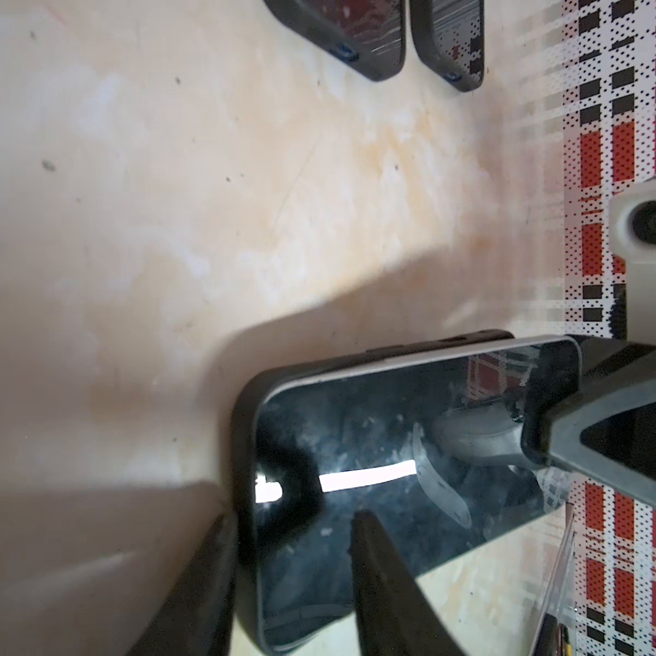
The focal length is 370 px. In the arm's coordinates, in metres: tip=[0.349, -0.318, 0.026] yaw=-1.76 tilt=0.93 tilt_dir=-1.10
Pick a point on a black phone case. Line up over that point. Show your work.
Black phone case: at (244, 432)
Where the gripper would land: (287, 535)
Gap right in the image: about -0.010 m
Gap up in the image: about 0.026 m
Image right, in the arm's axes = (cos(yaw), sin(yaw)) = (cos(-1.76), sin(-1.76)) = (-0.188, -0.982)
Image up, in the arm's axes = (-sin(yaw), cos(yaw)) = (0.982, -0.188)
Move = gap right * image right + gap up * image up = -0.010 * (-0.188, -0.982) + 0.026 * (0.982, -0.188) = (0.027, 0.005) m
Goal = tip + move = (0.349, -0.318) + (0.027, 0.005) = (0.376, -0.313) m
Distance to move = sqrt(0.027^2 + 0.005^2) = 0.027 m
Lined up already (within 0.02 m)? 0.027 >= 0.02, so no
